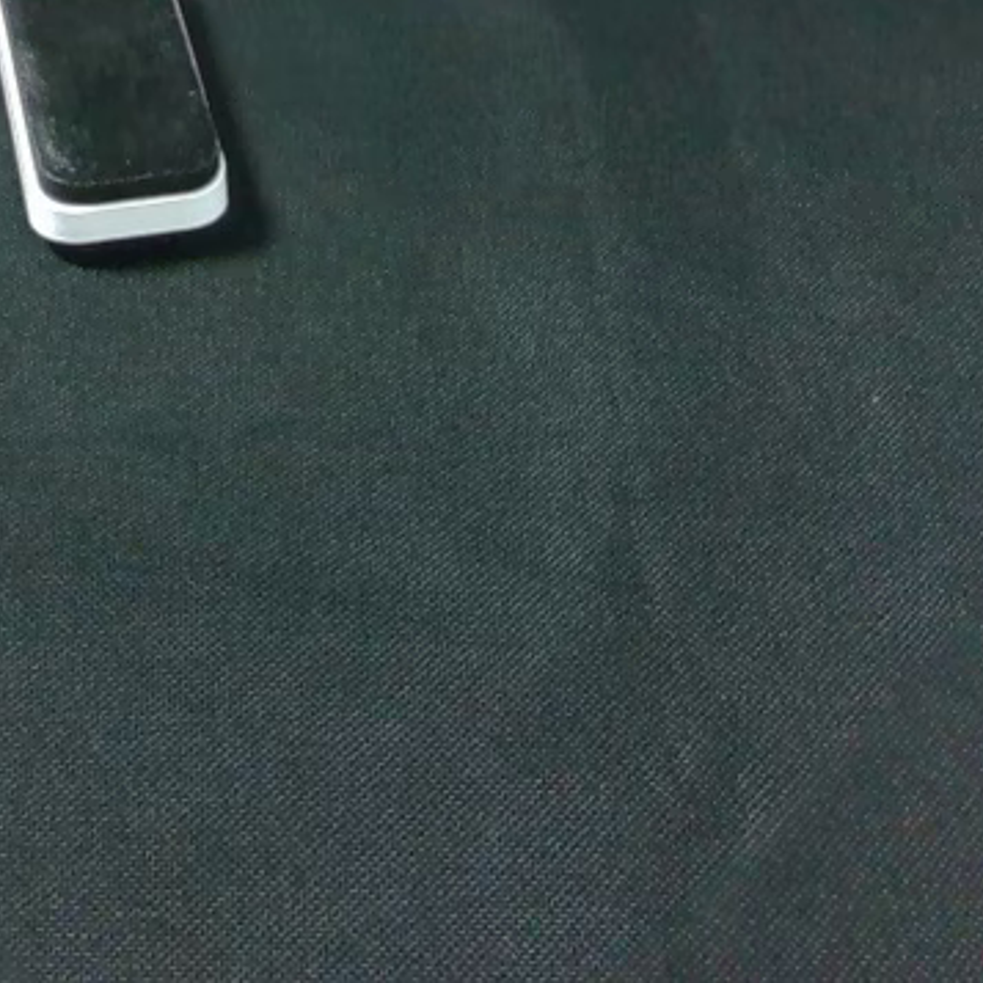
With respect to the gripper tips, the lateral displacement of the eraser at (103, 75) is 6.7 centimeters left.
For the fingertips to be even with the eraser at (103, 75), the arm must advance 39.5 centimeters.
